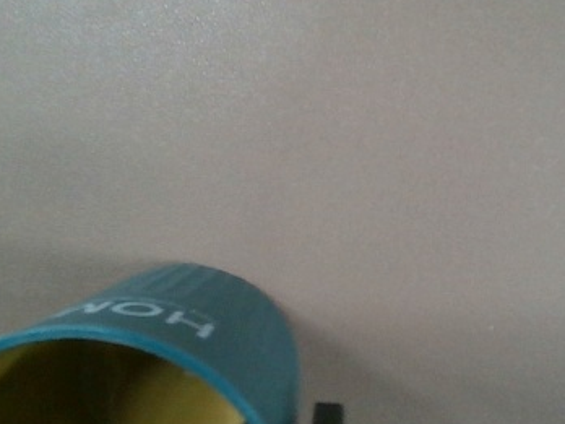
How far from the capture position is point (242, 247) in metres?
0.215

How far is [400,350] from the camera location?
0.211 m

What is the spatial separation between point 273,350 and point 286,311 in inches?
1.49

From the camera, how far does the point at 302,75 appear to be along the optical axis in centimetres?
20.9

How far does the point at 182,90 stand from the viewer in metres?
0.214

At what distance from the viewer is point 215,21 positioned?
0.211m

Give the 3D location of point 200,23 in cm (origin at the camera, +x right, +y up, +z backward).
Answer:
(-2.7, 6.2, -21.1)

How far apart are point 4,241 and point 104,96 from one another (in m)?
0.060

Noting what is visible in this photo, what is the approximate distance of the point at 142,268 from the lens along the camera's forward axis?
0.219 m

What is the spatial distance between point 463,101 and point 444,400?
0.102 meters

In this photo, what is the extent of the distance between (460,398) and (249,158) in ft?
0.358

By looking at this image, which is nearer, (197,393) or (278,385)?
(278,385)

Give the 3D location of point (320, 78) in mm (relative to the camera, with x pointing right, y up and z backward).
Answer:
(13, 44, -208)

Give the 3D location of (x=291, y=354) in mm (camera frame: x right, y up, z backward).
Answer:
(3, -46, -201)

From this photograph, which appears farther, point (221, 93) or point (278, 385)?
point (221, 93)

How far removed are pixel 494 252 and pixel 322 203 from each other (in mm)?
60

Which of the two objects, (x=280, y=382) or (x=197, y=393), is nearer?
(x=280, y=382)

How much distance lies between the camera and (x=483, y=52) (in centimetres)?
20.2

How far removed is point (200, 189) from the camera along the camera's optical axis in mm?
215

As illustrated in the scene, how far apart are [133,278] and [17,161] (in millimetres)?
61

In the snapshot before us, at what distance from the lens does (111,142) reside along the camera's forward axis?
21.7 cm
